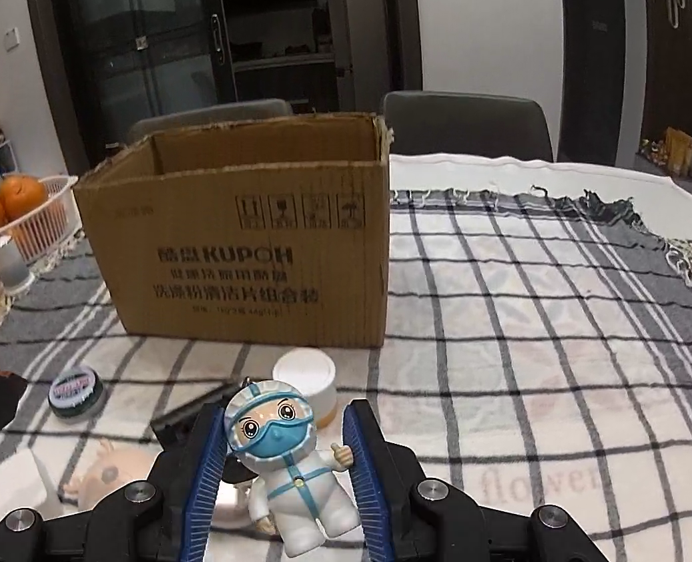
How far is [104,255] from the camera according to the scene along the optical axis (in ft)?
0.931

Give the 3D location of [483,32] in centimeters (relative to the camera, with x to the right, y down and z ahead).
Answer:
(54.1, -91.6, 126.7)

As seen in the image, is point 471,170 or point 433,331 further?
point 471,170

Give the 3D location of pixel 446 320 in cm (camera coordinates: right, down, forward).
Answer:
(8.8, 3.3, 34.8)

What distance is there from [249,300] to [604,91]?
324.3cm

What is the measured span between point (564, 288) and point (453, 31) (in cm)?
129.2

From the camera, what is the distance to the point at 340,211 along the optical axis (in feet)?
0.818

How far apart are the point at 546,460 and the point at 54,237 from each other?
0.663 metres

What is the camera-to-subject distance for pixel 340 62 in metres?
1.564

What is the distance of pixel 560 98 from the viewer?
1.387 metres

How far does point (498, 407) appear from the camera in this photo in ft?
0.879

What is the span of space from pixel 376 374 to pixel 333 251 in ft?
0.322

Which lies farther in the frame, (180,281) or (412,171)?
(412,171)

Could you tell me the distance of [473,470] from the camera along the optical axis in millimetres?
228

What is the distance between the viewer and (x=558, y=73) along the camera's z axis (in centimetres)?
133.0

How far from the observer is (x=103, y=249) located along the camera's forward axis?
0.281 m

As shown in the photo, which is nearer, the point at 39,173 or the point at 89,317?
the point at 89,317

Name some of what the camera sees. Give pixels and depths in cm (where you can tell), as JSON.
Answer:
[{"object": "white jar", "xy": [304, 379]}, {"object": "round green tin", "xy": [74, 391], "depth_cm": 25.8}, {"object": "small doctor figurine keychain", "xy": [287, 466], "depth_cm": 9.7}]
